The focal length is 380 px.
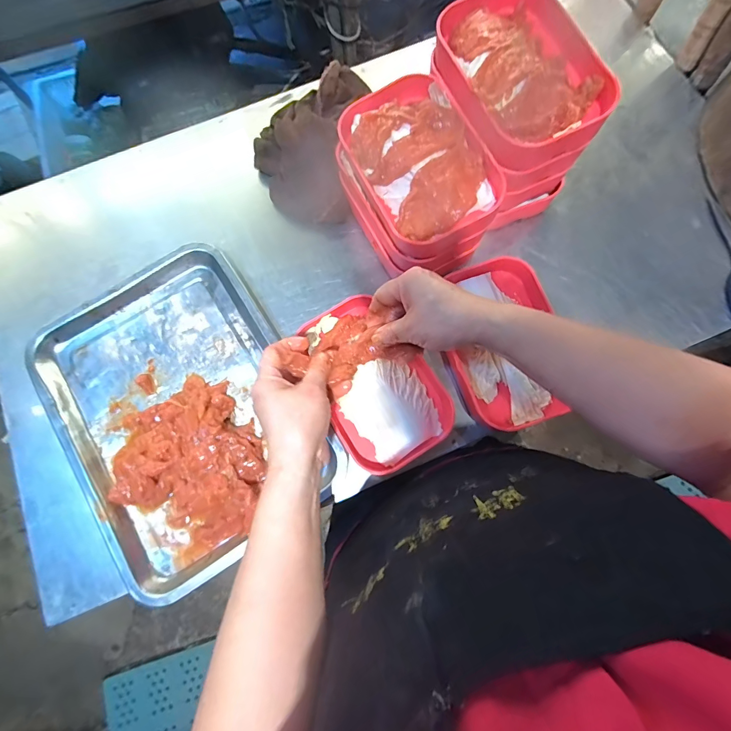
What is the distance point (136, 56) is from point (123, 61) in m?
0.040

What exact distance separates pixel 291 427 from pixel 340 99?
1.522 feet

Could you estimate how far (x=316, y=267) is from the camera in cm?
48.9

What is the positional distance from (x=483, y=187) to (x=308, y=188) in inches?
8.87

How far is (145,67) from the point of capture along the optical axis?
1.064 metres

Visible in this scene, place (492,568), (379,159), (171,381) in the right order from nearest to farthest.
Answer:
(492,568)
(379,159)
(171,381)

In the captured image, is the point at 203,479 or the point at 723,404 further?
the point at 203,479

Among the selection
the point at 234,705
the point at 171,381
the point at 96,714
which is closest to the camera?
the point at 234,705

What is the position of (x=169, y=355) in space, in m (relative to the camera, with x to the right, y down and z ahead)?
(-0.238, -0.012, 0.462)

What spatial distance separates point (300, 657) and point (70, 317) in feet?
1.453

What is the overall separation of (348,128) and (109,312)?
357mm

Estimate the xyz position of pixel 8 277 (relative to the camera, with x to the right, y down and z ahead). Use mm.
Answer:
(-450, -111, 480)

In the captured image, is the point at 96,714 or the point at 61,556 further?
the point at 96,714

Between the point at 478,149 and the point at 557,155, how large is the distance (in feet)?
0.252

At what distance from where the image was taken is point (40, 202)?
0.518 m

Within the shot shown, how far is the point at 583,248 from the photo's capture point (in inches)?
18.91

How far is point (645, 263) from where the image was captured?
1.547 feet

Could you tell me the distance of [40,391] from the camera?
1.441ft

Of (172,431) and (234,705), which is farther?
(172,431)

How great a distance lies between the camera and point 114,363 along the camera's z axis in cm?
46.0

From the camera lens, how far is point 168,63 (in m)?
1.072

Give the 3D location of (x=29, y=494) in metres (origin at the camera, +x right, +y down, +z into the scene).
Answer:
(-0.378, 0.145, 0.428)

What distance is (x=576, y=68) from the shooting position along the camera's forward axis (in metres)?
0.383
